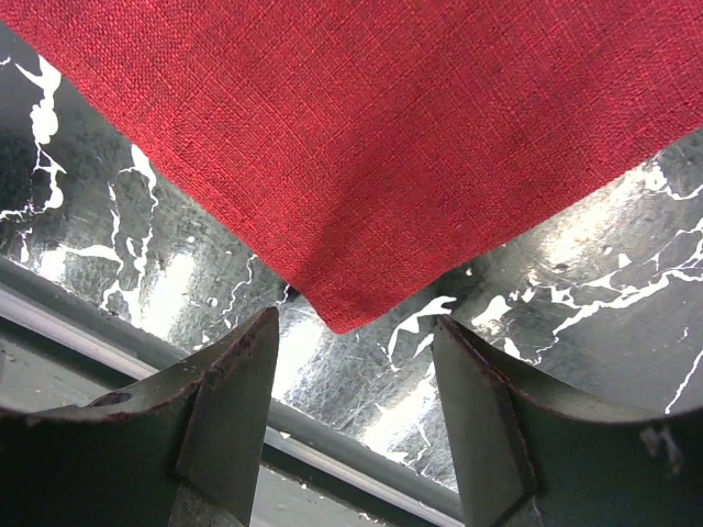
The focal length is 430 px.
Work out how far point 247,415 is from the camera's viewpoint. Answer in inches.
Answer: It's roughly 4.4 in from the lens.
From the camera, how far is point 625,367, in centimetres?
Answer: Depth: 14.9 cm.
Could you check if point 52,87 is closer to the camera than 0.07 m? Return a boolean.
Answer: false
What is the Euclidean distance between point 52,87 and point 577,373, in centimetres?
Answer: I get 19.7 cm.
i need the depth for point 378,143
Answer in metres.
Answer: Roughly 0.121 m.
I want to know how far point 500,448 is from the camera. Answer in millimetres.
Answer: 79 mm.
